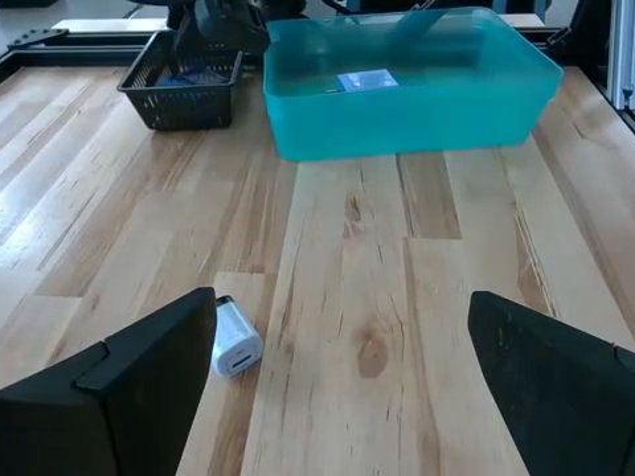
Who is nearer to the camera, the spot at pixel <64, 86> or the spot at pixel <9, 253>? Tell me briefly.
That's the spot at pixel <9, 253>.
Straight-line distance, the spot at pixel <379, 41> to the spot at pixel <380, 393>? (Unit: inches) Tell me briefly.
About 16.6 inches.
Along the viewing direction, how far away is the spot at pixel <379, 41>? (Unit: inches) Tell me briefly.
Looks like 20.1 inches.
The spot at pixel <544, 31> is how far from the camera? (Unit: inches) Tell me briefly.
22.0 inches or so.
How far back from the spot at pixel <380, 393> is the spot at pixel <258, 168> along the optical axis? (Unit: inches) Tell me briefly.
6.1 inches, approximately.
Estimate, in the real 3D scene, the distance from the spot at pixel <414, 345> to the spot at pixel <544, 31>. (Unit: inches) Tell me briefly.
Roughly 19.9 inches in a straight line.
